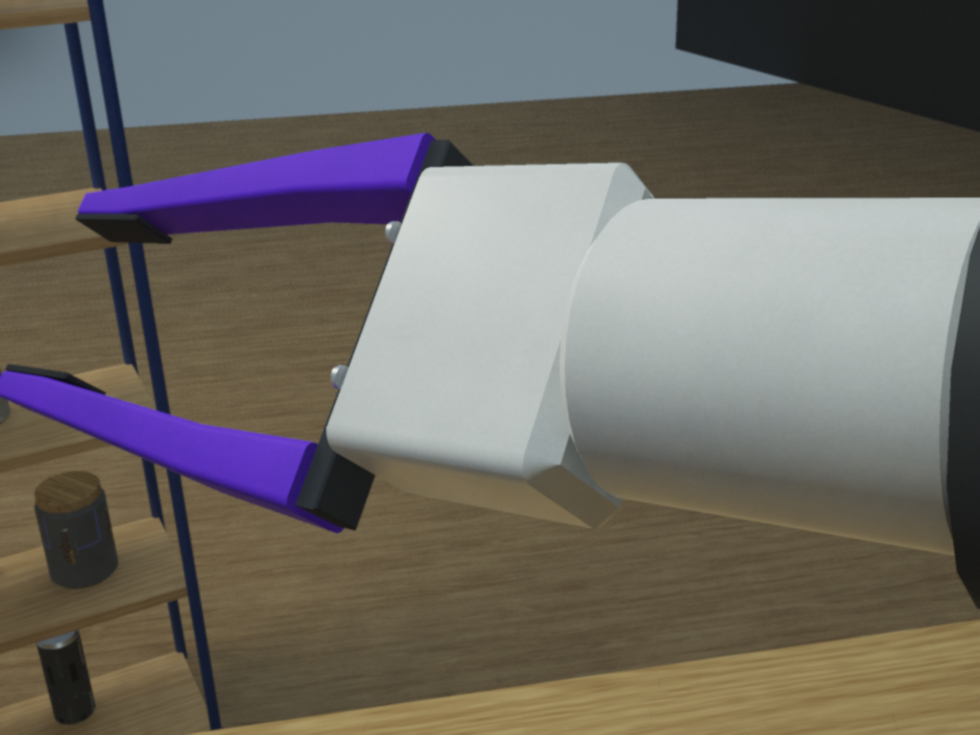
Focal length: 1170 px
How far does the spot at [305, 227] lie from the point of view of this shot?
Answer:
3.34 meters
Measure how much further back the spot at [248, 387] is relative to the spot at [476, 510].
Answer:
0.44 meters
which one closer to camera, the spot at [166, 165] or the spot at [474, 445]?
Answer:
The spot at [474, 445]
